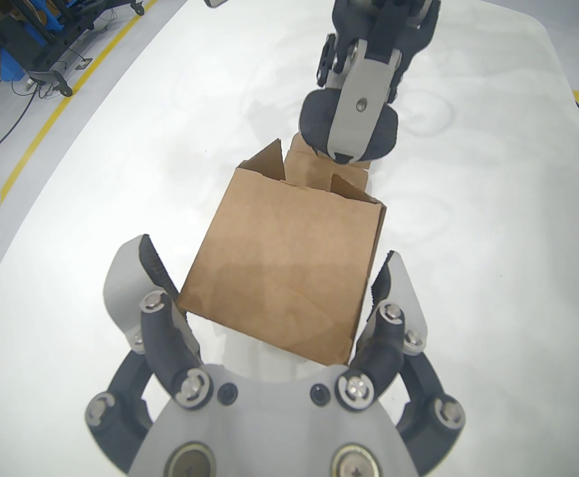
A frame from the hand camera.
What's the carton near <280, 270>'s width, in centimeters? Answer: Roughly 8.0 cm.
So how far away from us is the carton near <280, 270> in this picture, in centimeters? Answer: Roughly 9.9 cm.
